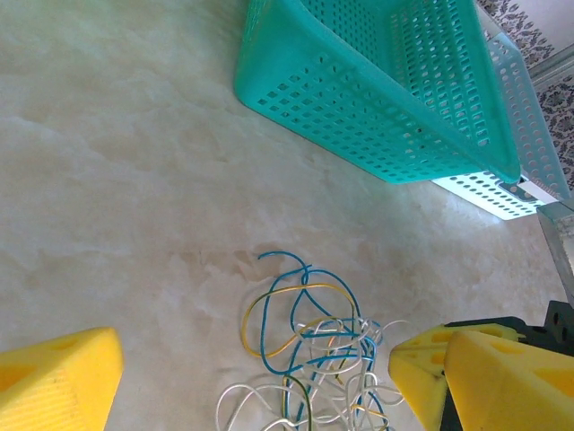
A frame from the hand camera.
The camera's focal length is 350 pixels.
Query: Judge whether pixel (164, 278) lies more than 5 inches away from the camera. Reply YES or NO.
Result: YES
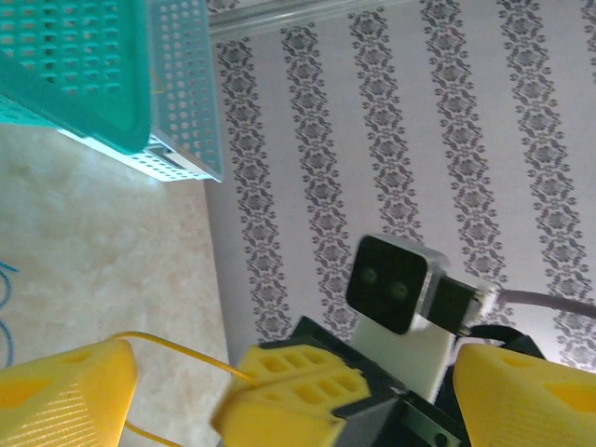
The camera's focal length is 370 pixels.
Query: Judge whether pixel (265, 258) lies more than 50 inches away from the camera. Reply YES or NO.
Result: NO
